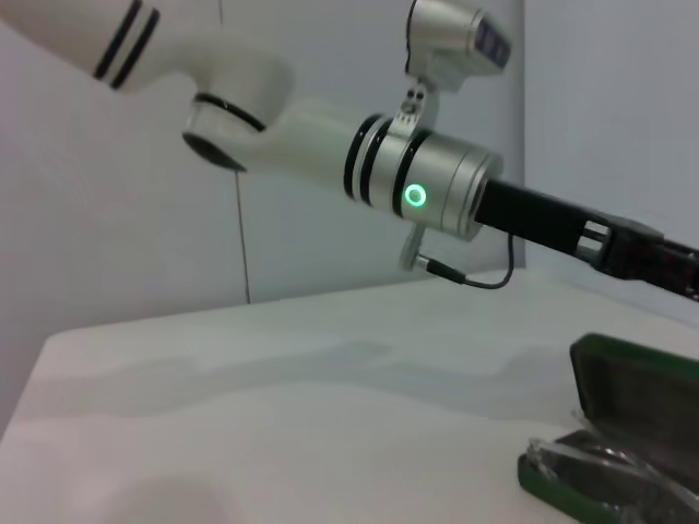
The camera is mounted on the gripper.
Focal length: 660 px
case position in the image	<624, 381>
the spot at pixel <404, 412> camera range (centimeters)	47.7
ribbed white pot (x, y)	Not in this picture.
